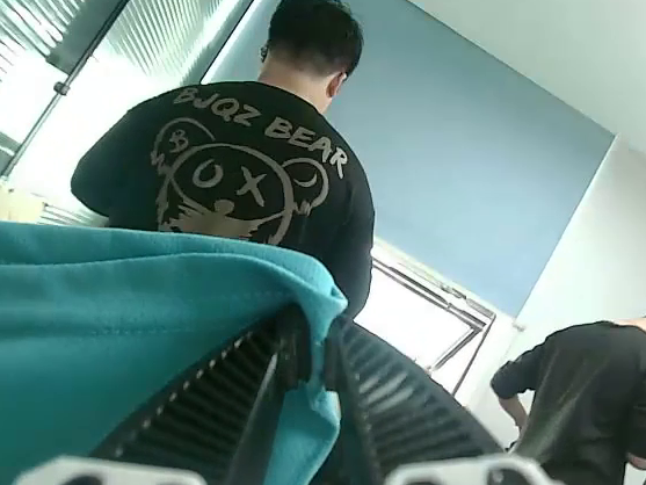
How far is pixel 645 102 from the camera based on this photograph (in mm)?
2577

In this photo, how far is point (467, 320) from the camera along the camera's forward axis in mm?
2936

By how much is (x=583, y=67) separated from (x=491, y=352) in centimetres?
157.1

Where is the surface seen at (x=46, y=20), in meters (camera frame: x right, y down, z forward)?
(-0.646, -0.520, 1.254)

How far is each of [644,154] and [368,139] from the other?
1617mm

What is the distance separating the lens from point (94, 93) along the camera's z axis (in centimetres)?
158.2

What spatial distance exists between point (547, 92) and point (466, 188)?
713 millimetres

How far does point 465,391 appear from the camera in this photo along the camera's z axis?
2910 millimetres

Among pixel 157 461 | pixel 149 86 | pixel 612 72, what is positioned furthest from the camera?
pixel 612 72

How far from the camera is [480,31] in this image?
2697 millimetres

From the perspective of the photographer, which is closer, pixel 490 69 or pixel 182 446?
pixel 182 446

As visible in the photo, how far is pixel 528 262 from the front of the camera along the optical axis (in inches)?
114.93

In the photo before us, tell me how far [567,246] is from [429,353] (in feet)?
3.283

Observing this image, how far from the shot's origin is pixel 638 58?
233.8 centimetres

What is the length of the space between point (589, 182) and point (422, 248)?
41.15 inches

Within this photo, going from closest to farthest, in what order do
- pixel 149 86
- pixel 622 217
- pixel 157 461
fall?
pixel 157 461
pixel 149 86
pixel 622 217

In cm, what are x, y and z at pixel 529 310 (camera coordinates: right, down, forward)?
(118.0, 38.8, 295.0)

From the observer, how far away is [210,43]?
2120mm

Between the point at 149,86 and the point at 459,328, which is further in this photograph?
the point at 459,328

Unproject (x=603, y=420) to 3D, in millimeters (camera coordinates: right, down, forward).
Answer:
(827, 525, 1516)

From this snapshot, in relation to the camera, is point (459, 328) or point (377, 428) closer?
point (377, 428)

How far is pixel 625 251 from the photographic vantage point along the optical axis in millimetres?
2986

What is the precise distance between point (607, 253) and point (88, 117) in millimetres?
2751
